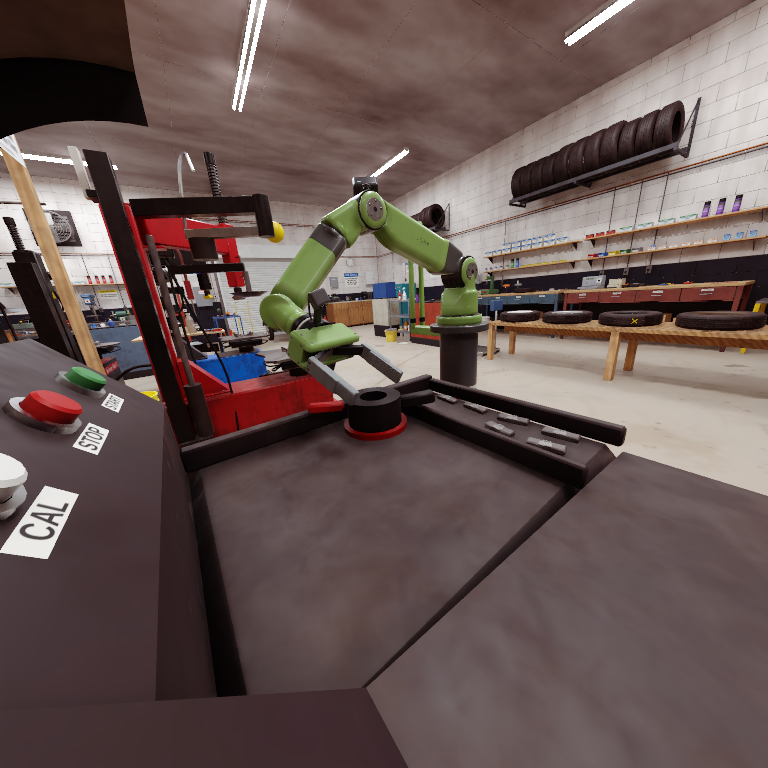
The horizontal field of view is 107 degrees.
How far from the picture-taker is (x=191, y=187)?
7.391 m

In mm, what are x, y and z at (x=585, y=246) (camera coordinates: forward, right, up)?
(5313, 3828, 2612)

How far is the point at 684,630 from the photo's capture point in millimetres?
149

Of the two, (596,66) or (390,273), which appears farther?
(390,273)

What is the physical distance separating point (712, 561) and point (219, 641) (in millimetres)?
334

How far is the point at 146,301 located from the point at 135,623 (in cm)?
179.0

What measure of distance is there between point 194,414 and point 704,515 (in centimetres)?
196.2

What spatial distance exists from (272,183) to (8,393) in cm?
952.2

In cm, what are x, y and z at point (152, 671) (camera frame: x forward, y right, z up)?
(8.6, -7.1, -8.8)

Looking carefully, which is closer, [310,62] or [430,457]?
[430,457]

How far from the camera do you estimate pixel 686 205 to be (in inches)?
163.94

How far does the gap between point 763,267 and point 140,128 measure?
982.0cm

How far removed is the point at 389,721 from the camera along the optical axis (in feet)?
0.375

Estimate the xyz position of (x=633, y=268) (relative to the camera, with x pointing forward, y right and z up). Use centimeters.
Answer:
(481.2, 429.2, 198.7)

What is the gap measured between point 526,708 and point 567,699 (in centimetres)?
2.0

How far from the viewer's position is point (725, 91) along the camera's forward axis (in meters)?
3.674

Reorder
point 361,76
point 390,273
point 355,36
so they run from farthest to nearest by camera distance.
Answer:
point 390,273 > point 361,76 > point 355,36

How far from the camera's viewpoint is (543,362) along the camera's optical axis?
3.865 meters

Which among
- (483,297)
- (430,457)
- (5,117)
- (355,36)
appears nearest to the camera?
(430,457)

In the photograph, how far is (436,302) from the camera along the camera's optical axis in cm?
524.4

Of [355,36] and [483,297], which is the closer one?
[355,36]

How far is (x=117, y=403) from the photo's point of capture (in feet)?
0.826

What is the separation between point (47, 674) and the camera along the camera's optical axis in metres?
0.071
